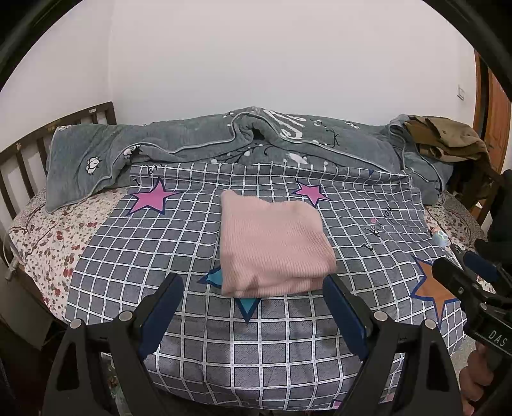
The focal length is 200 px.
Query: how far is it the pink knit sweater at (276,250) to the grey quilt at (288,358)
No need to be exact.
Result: The straight-line distance between the pink knit sweater at (276,250) and the grey quilt at (288,358) is 18 cm.
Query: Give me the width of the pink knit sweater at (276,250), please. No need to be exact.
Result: For the pink knit sweater at (276,250), the width is 18 cm.
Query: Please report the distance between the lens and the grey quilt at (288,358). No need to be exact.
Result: From the viewpoint of this photo, the grey quilt at (288,358) is 25 cm away.
